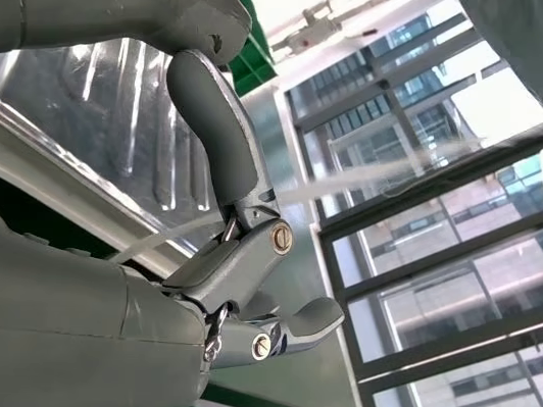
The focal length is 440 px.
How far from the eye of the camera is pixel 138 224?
25.5cm

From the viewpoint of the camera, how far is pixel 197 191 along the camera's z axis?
1.192ft

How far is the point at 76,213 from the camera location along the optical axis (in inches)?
8.73

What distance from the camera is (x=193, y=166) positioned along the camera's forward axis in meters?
0.375

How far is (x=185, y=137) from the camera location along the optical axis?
0.382 meters

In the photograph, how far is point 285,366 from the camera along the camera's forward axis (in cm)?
54.2

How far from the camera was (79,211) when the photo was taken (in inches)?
8.80
